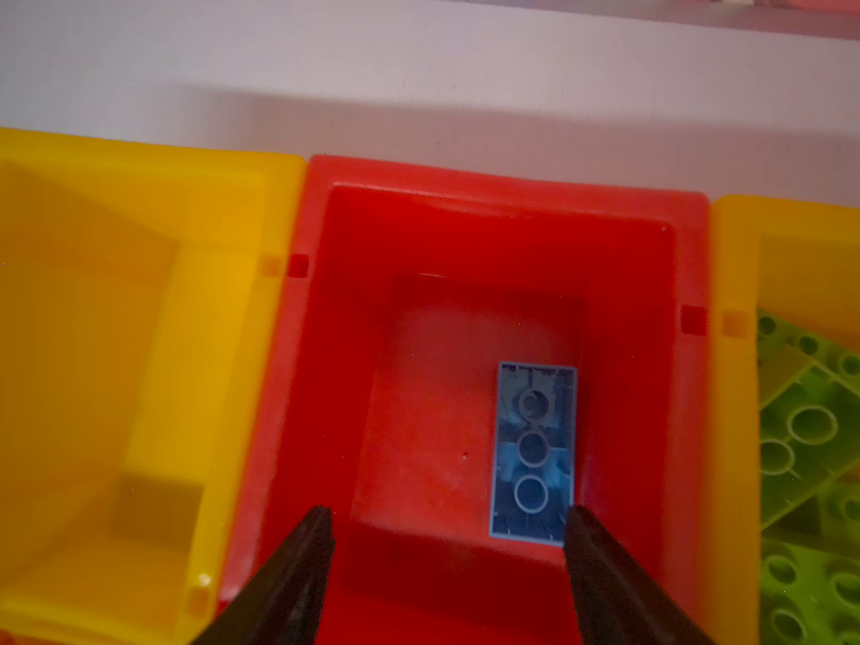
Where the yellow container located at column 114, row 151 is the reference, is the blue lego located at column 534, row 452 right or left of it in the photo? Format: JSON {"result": "right"}
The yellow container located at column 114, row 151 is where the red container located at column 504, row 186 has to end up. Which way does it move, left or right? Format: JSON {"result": "left"}
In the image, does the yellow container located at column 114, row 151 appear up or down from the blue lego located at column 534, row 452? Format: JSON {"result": "up"}
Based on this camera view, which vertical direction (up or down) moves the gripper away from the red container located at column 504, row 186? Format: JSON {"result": "down"}
